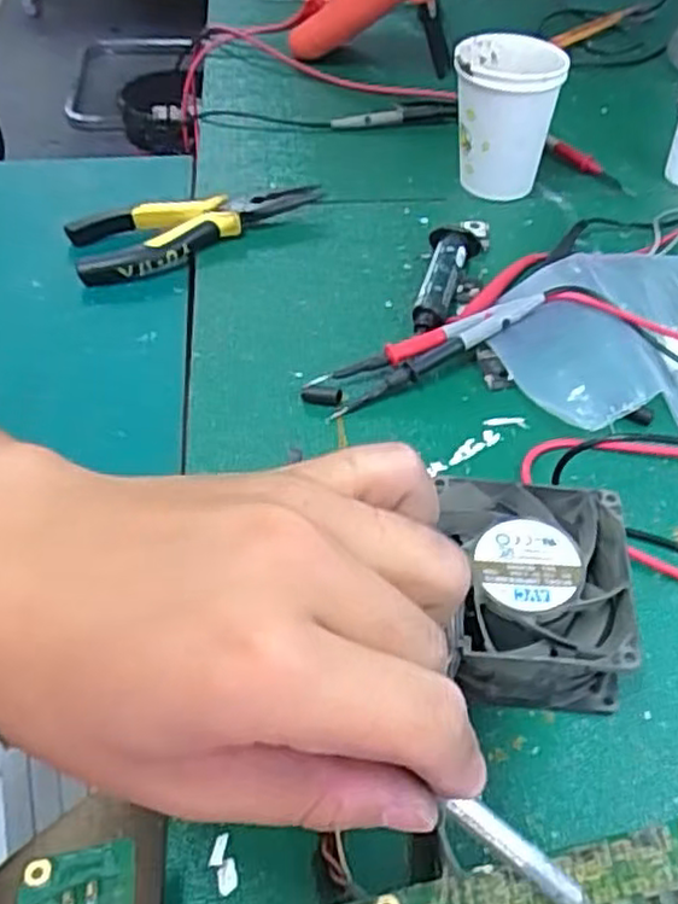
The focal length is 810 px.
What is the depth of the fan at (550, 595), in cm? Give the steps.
Edges: (538, 486), (538, 710)
True size across the line of sight ≈ 8.9 cm
Apparent size = 710 − 486 = 224 px
Distance = focal length × true size ÷ apparent size = 810 × 8.9 ÷ 224 = 32.2 cm
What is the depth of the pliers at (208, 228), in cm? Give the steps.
Edges: (78, 261), (323, 193)
True size across the line of sight ≈ 16.0 cm
Apparent size = √((323 − 78)² + (261 − 193)²) = 254 px
Distance = focal length × true size ÷ apparent size = 810 × 16.0 ÷ 254 = 51.0 cm
